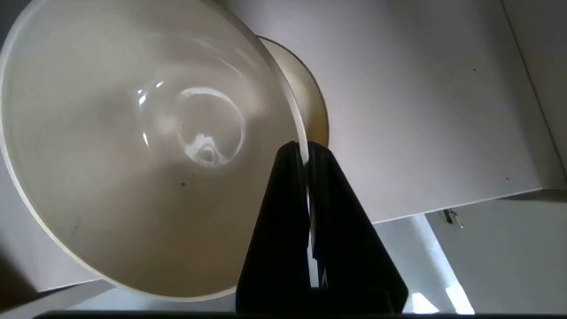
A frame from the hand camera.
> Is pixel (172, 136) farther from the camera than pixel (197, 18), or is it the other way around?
pixel (172, 136)
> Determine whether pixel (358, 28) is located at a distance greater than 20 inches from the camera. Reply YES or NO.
NO
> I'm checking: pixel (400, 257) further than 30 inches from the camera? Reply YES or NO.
NO
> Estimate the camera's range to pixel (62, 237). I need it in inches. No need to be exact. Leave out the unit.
6
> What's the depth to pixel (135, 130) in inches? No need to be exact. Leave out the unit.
7
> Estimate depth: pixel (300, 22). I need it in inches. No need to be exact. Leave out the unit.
8
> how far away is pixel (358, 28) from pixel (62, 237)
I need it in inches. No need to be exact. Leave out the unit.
9
